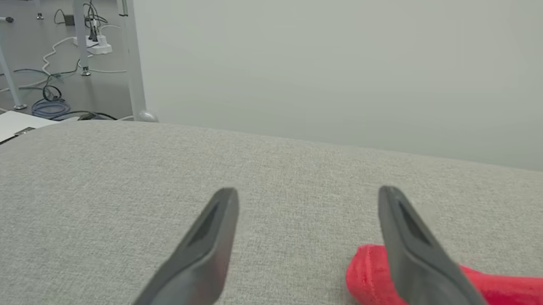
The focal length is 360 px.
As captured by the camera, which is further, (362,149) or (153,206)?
(362,149)

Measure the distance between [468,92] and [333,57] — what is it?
9.30 inches

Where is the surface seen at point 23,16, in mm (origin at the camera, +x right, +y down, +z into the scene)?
(-1488, -821, 2234)

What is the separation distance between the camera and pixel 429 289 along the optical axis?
0.069 metres

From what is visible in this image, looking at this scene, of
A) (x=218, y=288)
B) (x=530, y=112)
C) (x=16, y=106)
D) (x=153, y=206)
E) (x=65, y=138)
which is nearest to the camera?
(x=218, y=288)

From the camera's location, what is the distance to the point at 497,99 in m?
0.582

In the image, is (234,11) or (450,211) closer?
(450,211)

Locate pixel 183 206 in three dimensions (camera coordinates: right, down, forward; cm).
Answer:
(-7.3, 4.5, 29.9)

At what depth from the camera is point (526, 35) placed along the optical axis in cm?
52.6

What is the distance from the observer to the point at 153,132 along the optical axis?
1.403 feet

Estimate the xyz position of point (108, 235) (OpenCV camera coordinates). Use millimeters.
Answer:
(-121, 62, 269)

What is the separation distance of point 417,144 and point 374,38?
0.215 m

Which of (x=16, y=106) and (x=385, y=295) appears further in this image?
(x=16, y=106)

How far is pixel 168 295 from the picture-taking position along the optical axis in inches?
2.70

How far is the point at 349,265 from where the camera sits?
228mm

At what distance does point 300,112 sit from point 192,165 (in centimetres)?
34.8

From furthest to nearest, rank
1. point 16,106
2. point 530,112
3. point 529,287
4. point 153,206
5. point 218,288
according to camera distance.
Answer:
point 16,106 → point 530,112 → point 153,206 → point 529,287 → point 218,288

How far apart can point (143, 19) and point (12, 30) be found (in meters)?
1.859

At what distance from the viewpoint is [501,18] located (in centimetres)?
52.0

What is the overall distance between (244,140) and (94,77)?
136.3cm

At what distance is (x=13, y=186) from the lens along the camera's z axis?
32.3cm

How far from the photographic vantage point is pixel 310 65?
61.5cm

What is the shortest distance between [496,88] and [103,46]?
1.771 metres
